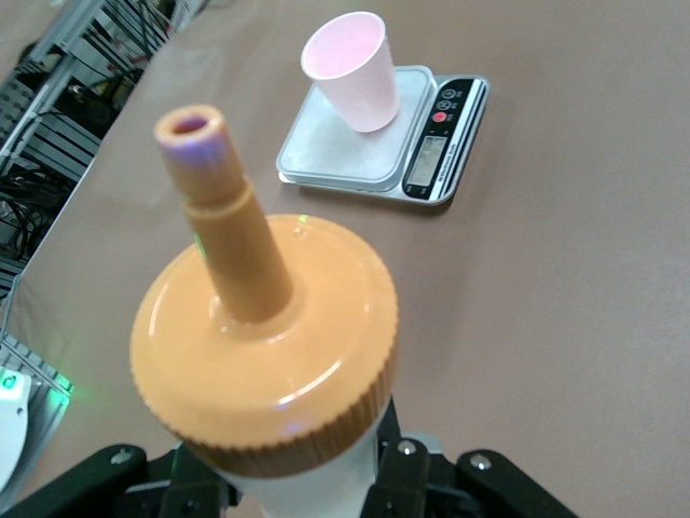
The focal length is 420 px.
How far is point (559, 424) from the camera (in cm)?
28.4
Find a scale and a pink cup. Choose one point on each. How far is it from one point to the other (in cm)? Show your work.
Scale: pixel (411, 161), depth ≈ 39.7 cm
Pink cup: pixel (346, 56), depth ≈ 34.8 cm
Gap across the image ≈ 9.8 cm
Depth gap = 39.7 - 34.8 = 4.9 cm
Total distance = sqrt(gap across the image^2 + depth gap^2) = sqrt(9.8^2 + 4.9^2) = 11.0 cm
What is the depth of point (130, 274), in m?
0.55
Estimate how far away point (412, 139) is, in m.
0.40
